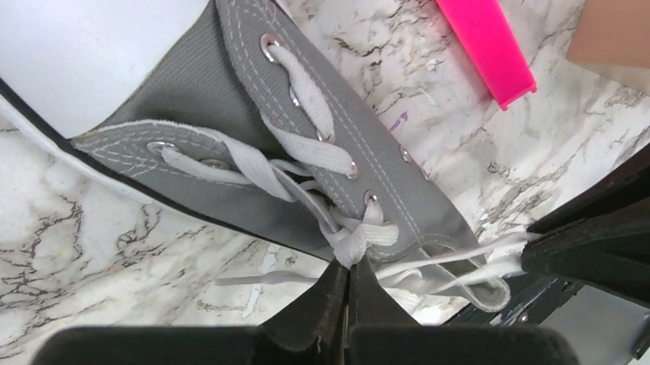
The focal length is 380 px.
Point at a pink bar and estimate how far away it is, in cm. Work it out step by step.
Pixel: (475, 16)
Edges: (469, 56), (511, 31)
Size in pixels = √((511 − 469)² + (56 − 31)²) = 49 px
Actual size ≈ 2.5 cm
Distance = focal length × actual size / size in pixels = 380 × 2.5 / 49 = 19.4 cm
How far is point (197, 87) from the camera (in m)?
0.11
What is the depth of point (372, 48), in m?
0.19
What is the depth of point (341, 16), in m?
0.17
